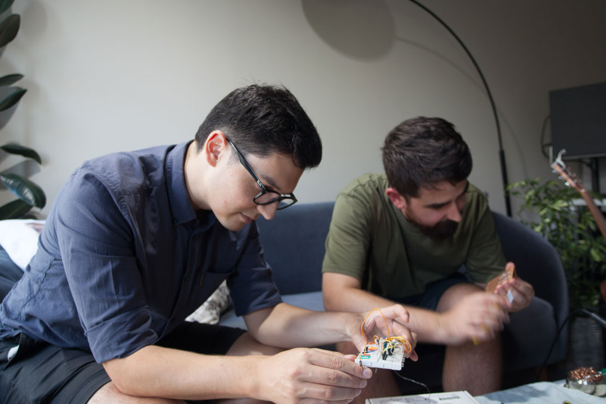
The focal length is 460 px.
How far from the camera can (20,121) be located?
7.15 feet

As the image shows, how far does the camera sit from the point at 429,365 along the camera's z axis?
1.65 meters

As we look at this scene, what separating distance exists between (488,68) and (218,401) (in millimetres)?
2790

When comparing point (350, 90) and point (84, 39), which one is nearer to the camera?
point (84, 39)

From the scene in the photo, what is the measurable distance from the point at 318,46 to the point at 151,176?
6.04ft

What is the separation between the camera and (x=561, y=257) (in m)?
2.36

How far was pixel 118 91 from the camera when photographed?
7.59ft

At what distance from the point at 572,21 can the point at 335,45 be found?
6.29ft

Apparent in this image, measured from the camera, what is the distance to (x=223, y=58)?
2487mm

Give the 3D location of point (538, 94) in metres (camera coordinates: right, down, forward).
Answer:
(1.65, -0.75, 3.26)

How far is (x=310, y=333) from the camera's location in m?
1.24

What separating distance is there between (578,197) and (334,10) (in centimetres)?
174

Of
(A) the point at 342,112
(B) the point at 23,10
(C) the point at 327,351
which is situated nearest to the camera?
(C) the point at 327,351

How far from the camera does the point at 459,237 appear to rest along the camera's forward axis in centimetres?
176

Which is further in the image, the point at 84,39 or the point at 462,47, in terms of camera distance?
the point at 462,47

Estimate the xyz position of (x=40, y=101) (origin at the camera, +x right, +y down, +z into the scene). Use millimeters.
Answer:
(-1260, -482, 2199)

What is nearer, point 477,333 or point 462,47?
point 477,333

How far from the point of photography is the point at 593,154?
2849 millimetres

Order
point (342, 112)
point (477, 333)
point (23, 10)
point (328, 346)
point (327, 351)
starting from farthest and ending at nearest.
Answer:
point (342, 112) → point (23, 10) → point (328, 346) → point (477, 333) → point (327, 351)

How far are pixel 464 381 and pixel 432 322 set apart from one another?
323 millimetres

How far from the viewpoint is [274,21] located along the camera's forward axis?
2587 mm

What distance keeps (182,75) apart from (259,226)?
2.98 ft

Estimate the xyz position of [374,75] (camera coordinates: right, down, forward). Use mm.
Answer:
(434, -764, 2802)
